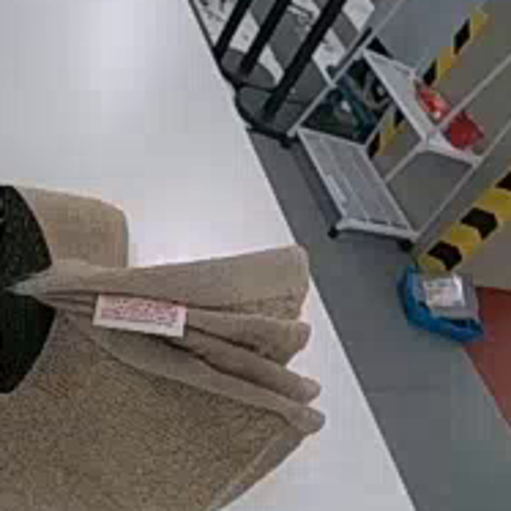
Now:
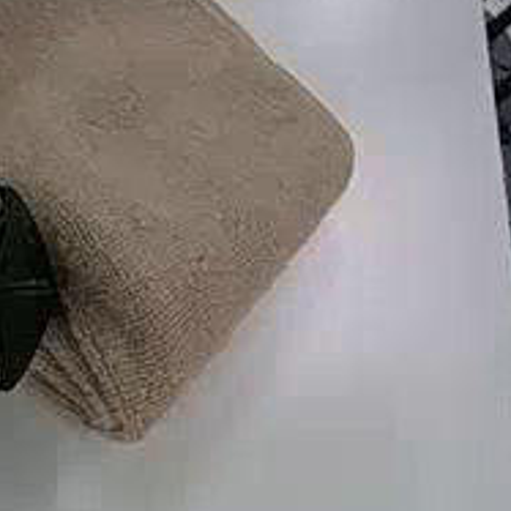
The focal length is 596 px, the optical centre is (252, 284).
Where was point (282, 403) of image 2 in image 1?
[148, 250]
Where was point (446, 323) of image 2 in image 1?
[230, 205]
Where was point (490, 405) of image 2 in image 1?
[268, 241]
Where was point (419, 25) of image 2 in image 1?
[165, 54]
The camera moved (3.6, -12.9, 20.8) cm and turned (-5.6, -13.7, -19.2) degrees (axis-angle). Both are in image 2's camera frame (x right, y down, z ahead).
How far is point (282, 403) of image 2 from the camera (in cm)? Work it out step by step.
Match in image 1: (148, 250)
Lens distortion: small
With the camera's turn undone = (148, 250) rotated by (5.6, 13.7, 19.2) degrees = (315, 184)
Disparity in y = 184 - 403 = -219 px
Pixels from centre = 184 - 284 = -100 px
Depth = (focal length * move down - pixels from centre * move ahead) / disparity = (596 * (-12.9) - (-100) * 20.8) / (-219) = (-7688.4 - (-2080)) / (-219) = -5608.4 / (-219) = 25.6 cm
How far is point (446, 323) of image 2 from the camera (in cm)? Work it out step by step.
Match in image 1: (230, 205)
Lens distortion: small
With the camera's turn undone = (230, 205) rotated by (5.6, 13.7, 19.2) degrees = (411, 164)
Disparity in y = 164 - 323 = -159 px
Pixels from centre = 164 - 284 = -120 px
Depth = (focal length * move down - pixels from centre * move ahead) / disparity = (596 * (-12.9) - (-120) * 20.8) / (-159) = (-7688.4 - (-2496)) / (-159) = -5192.4 / (-159) = 32.7 cm
